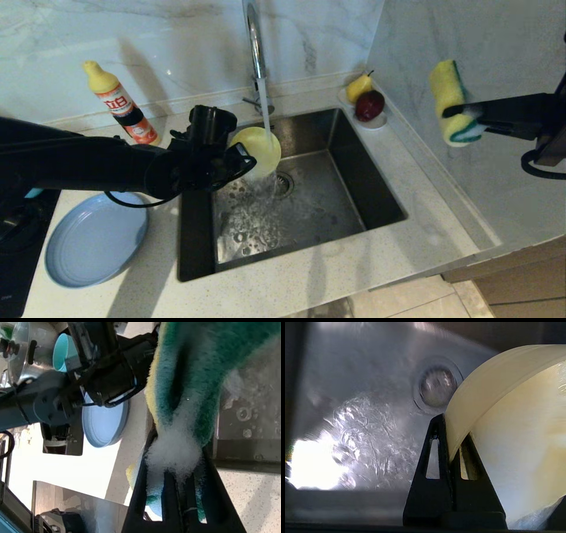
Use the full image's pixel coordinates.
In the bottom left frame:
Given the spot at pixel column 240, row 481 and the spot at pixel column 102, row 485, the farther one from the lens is the spot at pixel column 102, row 485.
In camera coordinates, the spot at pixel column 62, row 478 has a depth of 92.3 centimeters.
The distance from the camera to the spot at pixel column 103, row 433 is 74.1 centimeters.
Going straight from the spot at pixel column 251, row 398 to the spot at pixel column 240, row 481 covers 28.6 centimeters.
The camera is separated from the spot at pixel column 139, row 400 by 65.1 centimeters.
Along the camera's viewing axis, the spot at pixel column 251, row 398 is 66.0 centimeters out.
